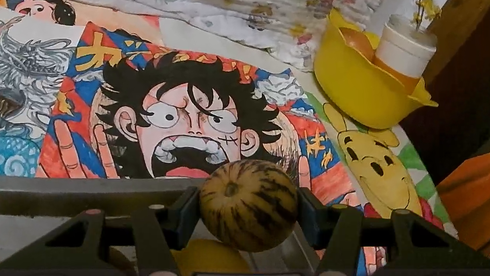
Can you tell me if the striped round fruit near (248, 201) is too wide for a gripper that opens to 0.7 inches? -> yes
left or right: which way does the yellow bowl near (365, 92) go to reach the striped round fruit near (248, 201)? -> left
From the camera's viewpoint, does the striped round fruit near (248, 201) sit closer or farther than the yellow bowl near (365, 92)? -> closer
